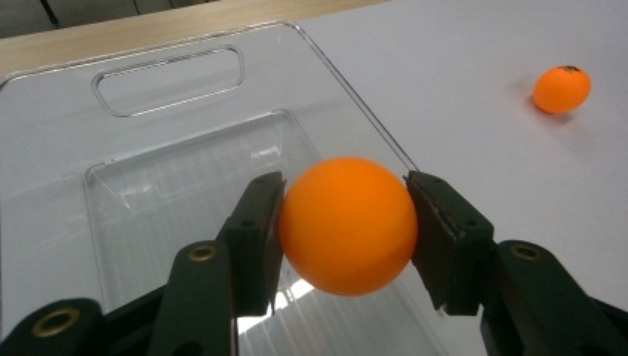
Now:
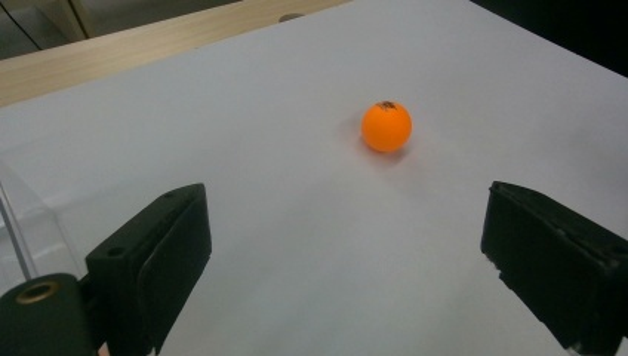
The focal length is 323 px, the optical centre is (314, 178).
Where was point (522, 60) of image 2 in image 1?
out of view
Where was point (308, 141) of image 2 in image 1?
[480, 96]
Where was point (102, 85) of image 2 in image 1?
[305, 28]
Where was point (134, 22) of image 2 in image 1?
out of view
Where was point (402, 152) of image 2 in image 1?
[566, 117]
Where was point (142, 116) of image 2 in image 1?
[340, 56]
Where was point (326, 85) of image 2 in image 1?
[491, 51]
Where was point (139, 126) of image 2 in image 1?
[339, 64]
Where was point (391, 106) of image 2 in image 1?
[575, 69]
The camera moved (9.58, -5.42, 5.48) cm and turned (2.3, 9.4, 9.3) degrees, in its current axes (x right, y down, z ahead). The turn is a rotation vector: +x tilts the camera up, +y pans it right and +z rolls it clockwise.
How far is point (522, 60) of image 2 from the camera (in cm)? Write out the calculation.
In image 1: out of view, so can't triangulate
Depth ≈ 39.3 cm
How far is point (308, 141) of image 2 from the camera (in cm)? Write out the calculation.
In image 1: (480, 96)
Lens distortion: small
Without the rotation = (480, 96) rotated by (-2.3, -9.4, -9.3) degrees = (404, 95)
Disparity in x = 404 - 308 = 96 px
Pixels from centre = 404 - 314 = 90 px
Depth = (focal length · move right - pixels from centre · move ahead) / disparity = (323 · 9.58 - 90 · 5.48) / 96 = (3094.34 - 493.2) / 96 = 2601.14 / 96 = 27.1 cm
